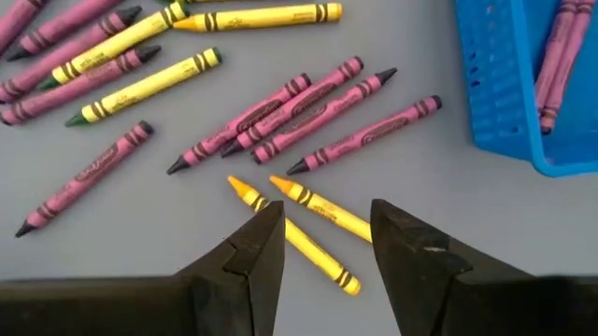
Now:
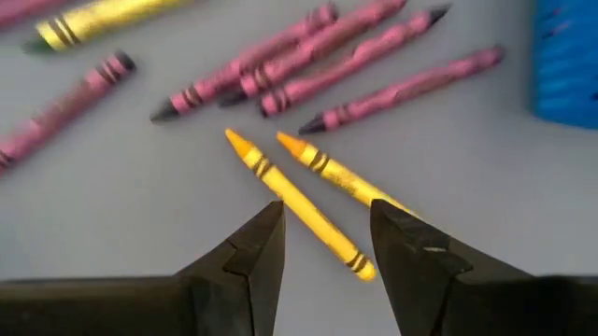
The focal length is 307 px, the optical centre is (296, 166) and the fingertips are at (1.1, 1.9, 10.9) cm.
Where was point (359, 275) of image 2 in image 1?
[345, 290]
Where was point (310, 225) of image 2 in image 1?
[300, 248]
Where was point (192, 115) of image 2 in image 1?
[201, 166]
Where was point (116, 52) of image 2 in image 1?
[139, 121]
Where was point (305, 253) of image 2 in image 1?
[297, 273]
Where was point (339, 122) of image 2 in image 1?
[318, 163]
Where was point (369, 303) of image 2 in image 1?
[357, 314]
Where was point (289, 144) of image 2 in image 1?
[279, 183]
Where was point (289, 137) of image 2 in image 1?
[279, 178]
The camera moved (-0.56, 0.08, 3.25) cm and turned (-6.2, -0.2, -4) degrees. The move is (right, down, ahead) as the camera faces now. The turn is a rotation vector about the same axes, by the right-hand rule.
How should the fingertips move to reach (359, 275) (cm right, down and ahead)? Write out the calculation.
Same point in image 1: (345, 290)
Lens distortion: small
With the camera's turn undone = (345, 290) rotated by (6.2, 0.2, 4) degrees = (337, 256)
Parallax in x = 337 − 359 = -22 px
Pixels from centre = 337 − 296 = 41 px
Depth = (focal length × move right − pixels from centre × move ahead) ÷ parallax = (307 × (-0.56) − 41 × 3.25) ÷ (-22) = (-171.92 − 133.25) ÷ (-22) = -305.17 ÷ (-22) = 13.9 cm
Right of the camera = (x − centre x) × depth ÷ focal length = (359 − 296) × 13.9 ÷ 307 = 2.9 cm
Down from the camera = (y − centre y) × depth ÷ focal length = (275 − 166) × 13.9 ÷ 307 = 4.9 cm
From the fingertips = (right, down, depth) − fingertips = (2.9, 4.9, 13.9) − (1.1, 1.9, 10.9) = (1.8, 3.0, 3.0) cm
Is that point where the fingertips would close? no
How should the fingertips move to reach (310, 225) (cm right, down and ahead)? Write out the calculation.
Same point in image 1: (300, 248)
Lens distortion: small
With the camera's turn undone = (300, 248) rotated by (6.2, 0.2, 4) degrees = (297, 213)
Parallax in x = 297 − 310 = -13 px
Pixels from centre = 297 − 296 = 1 px
Depth = (focal length × move right − pixels from centre × move ahead) ÷ parallax = (307 × (-0.56) − 1 × 3.25) ÷ (-13) = (-171.92 − 3.25) ÷ (-13) = -175.17 ÷ (-13) = 13.5 cm
Right of the camera = (x − centre x) × depth ÷ focal length = (310 − 296) × 13.5 ÷ 307 = 0.6 cm
Down from the camera = (y − centre y) × depth ÷ focal length = (225 − 166) × 13.5 ÷ 307 = 2.6 cm
From the fingertips = (right, down, depth) − fingertips = (0.6, 2.6, 13.5) − (1.1, 1.9, 10.9) = (-0.5, 0.7, 2.6) cm
Is that point where the fingertips would close? no
